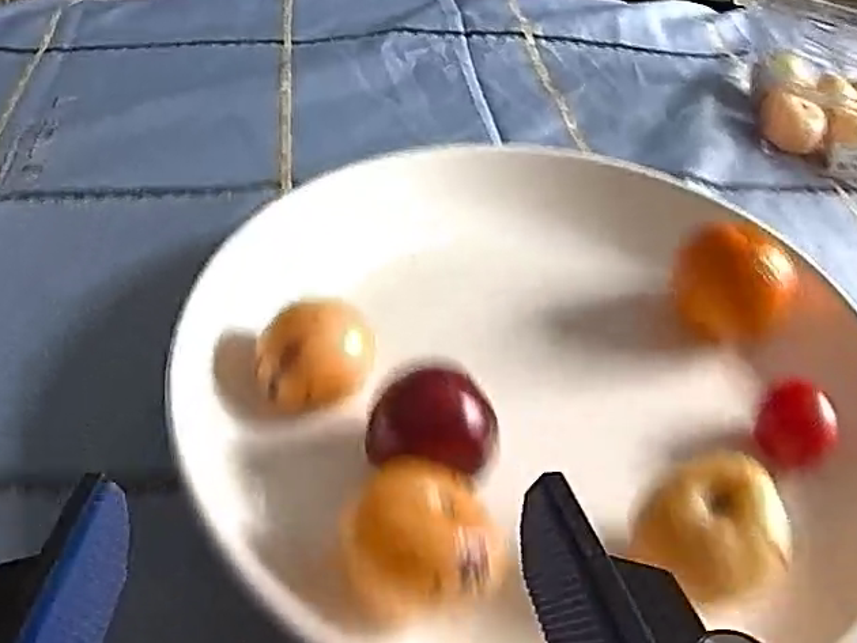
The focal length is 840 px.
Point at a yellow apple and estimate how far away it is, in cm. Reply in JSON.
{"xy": [714, 522], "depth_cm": 20.2}
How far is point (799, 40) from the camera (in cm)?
45.1
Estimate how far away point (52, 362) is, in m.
0.300
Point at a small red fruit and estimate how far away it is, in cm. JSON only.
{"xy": [796, 420], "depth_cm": 24.6}
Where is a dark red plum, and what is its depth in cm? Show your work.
Pixel: (433, 420)
Endpoints: (372, 410), (497, 425)
Size in the image = √((497 - 372)² + (425 - 410)²) = 126 px
Actual size ≈ 3.7 cm
Depth = focal length · actual size / size in the image = 840 · 3.7 / 126 = 24.7 cm
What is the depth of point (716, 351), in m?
0.306
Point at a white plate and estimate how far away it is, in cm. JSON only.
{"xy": [542, 193], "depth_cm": 35.4}
